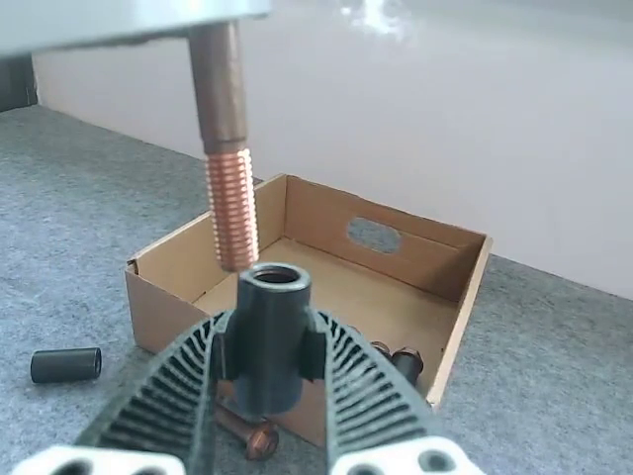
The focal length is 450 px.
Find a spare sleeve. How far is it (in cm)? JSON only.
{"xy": [65, 365], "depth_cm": 25.4}
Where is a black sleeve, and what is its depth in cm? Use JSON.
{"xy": [269, 298], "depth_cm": 10.6}
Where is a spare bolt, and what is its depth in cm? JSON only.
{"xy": [248, 431], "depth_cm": 23.6}
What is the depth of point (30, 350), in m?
0.277
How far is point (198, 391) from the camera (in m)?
0.092
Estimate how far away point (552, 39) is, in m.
0.358
